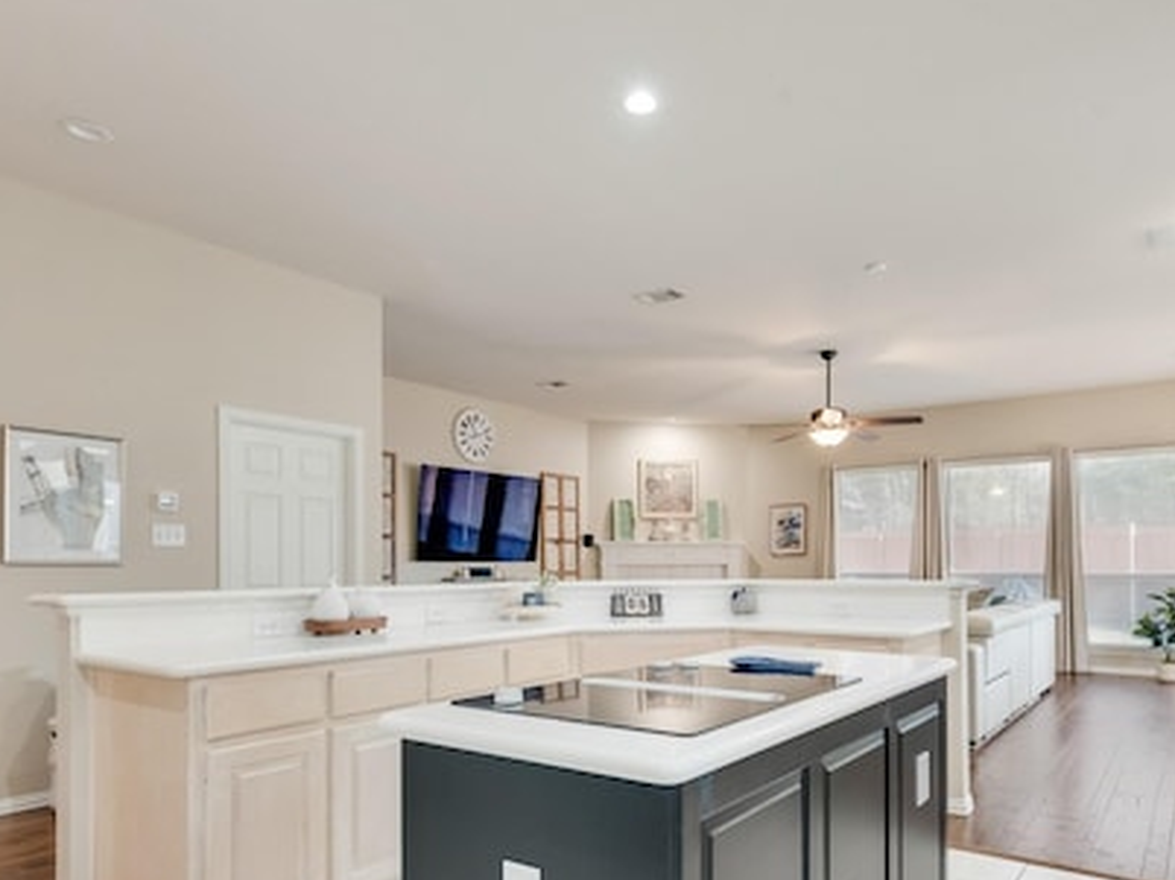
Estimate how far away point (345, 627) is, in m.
3.178
